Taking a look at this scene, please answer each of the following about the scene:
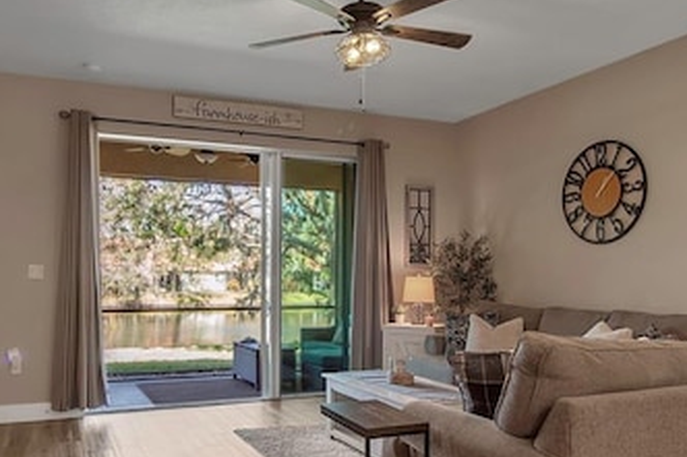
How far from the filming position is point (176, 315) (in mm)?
8044

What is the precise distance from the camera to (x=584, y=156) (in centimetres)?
529

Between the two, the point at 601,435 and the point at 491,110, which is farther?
the point at 491,110

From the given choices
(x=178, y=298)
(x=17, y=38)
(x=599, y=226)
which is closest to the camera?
(x=17, y=38)

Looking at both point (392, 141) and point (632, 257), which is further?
point (392, 141)

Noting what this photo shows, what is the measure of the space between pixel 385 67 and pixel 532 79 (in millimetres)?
1336

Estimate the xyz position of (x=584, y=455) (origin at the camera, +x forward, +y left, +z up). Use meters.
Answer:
(1.83, -0.71, -0.67)

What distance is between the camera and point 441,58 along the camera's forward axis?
4861 millimetres

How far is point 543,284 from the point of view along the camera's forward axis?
567 centimetres

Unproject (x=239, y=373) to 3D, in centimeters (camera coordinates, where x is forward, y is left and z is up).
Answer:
(727, 124, -172)

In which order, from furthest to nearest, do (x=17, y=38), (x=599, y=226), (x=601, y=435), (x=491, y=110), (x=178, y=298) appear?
(x=178, y=298)
(x=491, y=110)
(x=599, y=226)
(x=17, y=38)
(x=601, y=435)

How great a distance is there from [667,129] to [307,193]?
10.4 feet

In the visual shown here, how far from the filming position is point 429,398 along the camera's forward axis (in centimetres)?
376

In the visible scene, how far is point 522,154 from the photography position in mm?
6010

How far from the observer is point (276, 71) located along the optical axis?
5.08 m

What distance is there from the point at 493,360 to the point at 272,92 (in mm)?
3934

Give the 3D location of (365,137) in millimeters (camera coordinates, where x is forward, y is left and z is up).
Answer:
(6472, -208, 905)

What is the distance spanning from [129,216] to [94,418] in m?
4.08

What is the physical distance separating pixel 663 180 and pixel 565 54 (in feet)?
3.82

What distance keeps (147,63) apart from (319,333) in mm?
3027

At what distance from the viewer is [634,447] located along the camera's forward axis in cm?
193

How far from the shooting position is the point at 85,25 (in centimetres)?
411

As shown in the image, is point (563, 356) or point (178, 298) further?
point (178, 298)
